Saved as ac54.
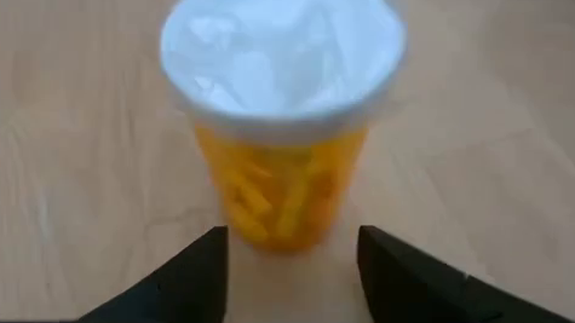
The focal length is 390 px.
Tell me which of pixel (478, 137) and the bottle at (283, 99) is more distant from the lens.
I think pixel (478, 137).
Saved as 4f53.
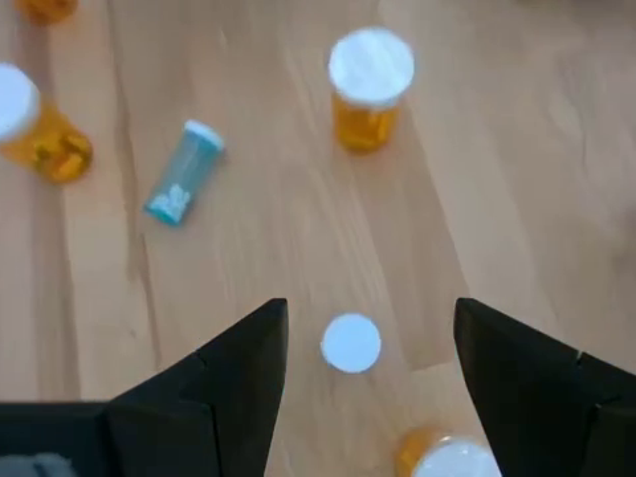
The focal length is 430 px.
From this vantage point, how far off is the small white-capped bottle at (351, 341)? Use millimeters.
The camera is 195 millimeters from the small white-capped bottle at (351, 341).
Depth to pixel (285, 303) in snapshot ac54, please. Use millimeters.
114 millimeters.
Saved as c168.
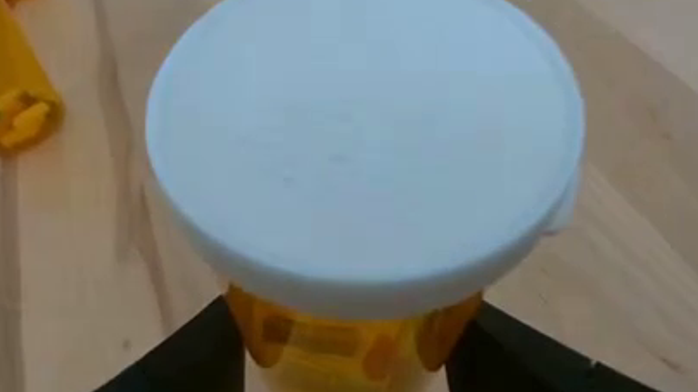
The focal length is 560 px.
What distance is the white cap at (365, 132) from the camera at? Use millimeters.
Roughly 55 millimeters.
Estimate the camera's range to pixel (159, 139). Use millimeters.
Around 54 millimeters.
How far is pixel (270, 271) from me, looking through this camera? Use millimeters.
Estimated at 48 millimeters.
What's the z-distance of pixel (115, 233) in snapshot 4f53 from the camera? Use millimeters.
I'd say 271 millimeters.
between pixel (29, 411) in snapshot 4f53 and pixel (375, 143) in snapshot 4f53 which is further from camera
The more distant is pixel (375, 143) in snapshot 4f53.
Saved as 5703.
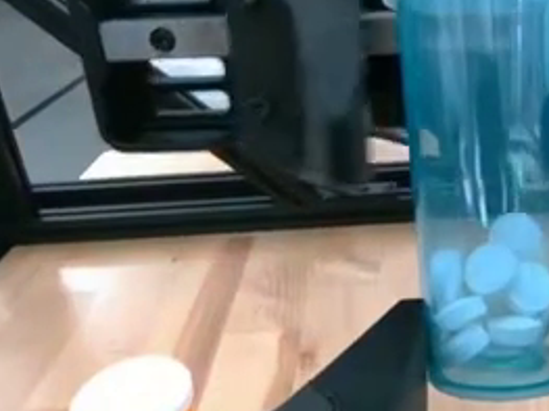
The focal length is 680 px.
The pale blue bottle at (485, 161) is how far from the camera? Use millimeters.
Estimated at 86 millimeters.
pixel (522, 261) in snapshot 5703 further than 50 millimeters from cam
yes
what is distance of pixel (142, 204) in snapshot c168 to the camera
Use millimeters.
Maybe 191 millimeters.
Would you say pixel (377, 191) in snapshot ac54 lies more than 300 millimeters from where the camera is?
no
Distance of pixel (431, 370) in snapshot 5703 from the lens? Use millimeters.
Close to 94 millimeters.
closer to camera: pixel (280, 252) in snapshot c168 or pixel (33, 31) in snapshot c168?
Pixel (280, 252) in snapshot c168 is the nearer one.
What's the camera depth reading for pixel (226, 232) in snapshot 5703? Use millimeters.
Maybe 532 millimeters.
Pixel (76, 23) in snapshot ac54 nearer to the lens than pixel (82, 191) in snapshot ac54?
no
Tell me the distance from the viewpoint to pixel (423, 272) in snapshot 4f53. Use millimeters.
The depth is 261 millimeters.
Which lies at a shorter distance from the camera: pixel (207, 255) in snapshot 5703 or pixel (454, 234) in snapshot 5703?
The nearer one is pixel (454, 234) in snapshot 5703.
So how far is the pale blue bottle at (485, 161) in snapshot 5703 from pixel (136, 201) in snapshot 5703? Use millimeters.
Estimated: 500 millimeters.
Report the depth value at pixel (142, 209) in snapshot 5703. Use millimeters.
Approximately 551 millimeters.
